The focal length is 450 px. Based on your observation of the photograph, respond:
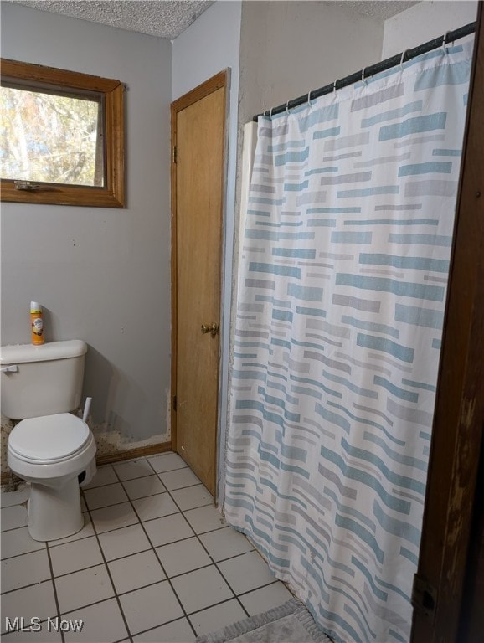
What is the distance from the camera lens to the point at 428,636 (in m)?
0.61

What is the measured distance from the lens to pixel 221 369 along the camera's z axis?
207 centimetres

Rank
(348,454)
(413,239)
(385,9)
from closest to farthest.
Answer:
(413,239) < (348,454) < (385,9)

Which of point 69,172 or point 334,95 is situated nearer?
point 334,95

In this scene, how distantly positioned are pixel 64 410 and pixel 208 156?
56.1 inches

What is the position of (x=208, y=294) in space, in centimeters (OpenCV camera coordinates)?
(-16, -13, 215)

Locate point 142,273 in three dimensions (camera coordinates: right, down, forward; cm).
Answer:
(-55, -27, 248)

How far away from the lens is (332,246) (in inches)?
55.5

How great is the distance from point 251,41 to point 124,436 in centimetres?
210

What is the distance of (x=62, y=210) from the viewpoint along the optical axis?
7.32 feet

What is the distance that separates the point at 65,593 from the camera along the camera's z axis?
1680mm

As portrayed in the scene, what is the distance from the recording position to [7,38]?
200 cm

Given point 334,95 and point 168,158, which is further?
point 168,158

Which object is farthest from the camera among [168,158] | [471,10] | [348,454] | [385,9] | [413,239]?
[168,158]

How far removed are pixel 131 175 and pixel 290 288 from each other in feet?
4.08

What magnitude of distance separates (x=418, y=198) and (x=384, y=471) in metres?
0.74

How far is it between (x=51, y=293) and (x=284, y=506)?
60.1 inches

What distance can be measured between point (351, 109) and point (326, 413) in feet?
3.09

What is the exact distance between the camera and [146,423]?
266 centimetres

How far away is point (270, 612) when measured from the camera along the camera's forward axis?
5.34ft

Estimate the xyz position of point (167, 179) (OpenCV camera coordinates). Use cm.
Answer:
(-41, -78, 246)

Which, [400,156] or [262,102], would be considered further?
[262,102]

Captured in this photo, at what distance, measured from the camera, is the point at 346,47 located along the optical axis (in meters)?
1.96
